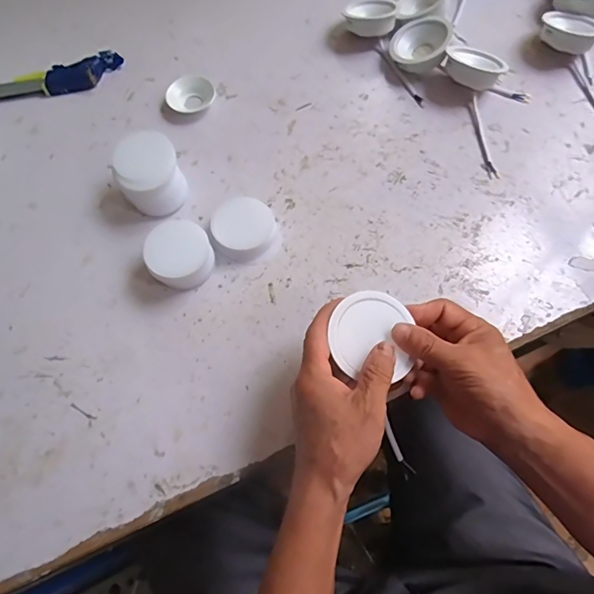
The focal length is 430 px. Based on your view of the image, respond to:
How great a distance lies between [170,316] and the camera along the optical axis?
1.354 ft

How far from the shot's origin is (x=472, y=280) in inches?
16.58

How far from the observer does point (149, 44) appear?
0.560 meters

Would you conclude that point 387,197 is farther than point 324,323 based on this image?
Yes

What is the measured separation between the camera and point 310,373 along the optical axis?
0.299 meters

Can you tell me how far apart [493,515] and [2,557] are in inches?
17.71

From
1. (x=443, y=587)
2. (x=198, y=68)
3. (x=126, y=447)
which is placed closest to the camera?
(x=126, y=447)

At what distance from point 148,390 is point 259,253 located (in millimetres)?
168

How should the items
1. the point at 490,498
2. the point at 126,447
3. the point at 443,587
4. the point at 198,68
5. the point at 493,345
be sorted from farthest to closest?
the point at 198,68 → the point at 490,498 → the point at 443,587 → the point at 126,447 → the point at 493,345

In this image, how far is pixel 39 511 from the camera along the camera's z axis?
1.136 feet

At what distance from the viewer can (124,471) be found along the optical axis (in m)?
0.358

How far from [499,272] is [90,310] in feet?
1.314

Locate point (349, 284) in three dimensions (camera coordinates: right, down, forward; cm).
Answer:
(5.2, -1.2, 42.3)

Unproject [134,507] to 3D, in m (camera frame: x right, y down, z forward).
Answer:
(-0.131, 0.170, 0.346)

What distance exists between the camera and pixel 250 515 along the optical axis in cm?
51.8

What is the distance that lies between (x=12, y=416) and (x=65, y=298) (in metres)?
0.115

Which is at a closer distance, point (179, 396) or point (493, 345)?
point (493, 345)

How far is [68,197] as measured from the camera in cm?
46.5

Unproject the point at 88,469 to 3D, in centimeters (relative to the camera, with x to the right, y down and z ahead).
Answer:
(-17.4, 14.4, 35.7)

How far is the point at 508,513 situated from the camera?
449 millimetres

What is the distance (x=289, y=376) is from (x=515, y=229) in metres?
0.278

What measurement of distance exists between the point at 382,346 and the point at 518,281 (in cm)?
19.1

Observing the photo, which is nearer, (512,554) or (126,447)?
(126,447)
